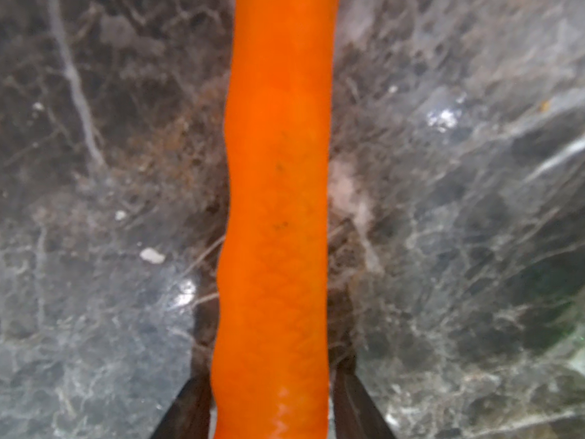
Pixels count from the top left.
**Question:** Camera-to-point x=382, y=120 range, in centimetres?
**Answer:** 6.8

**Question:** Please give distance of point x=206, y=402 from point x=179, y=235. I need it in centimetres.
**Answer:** 4.3

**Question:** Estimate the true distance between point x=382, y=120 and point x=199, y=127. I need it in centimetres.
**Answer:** 3.7

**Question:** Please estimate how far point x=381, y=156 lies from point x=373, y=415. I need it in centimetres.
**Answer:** 5.3

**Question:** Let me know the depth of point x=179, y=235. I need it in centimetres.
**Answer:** 7.7

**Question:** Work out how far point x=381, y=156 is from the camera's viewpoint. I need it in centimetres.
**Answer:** 7.1

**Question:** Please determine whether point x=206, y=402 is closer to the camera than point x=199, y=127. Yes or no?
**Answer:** no

